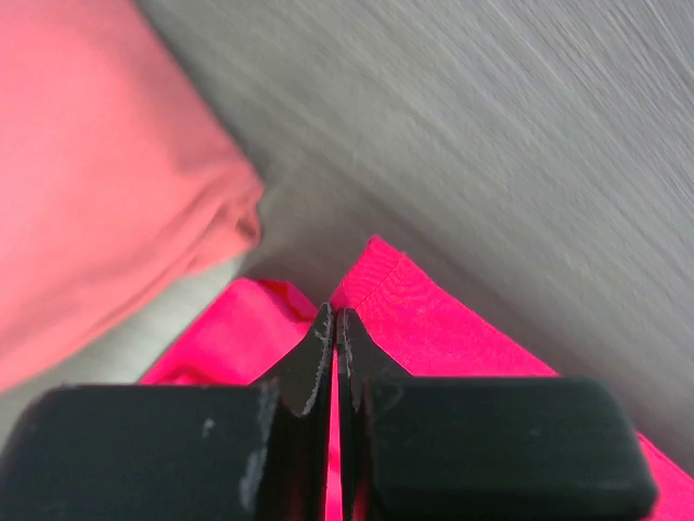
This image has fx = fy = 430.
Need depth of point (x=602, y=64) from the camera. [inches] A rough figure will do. 10 in
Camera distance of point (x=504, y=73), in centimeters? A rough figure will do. 25 cm
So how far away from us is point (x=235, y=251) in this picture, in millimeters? 240 mm
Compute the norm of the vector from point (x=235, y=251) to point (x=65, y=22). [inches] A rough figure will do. 5 in
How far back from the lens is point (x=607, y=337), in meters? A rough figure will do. 0.35 m
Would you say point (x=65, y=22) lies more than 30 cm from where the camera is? No
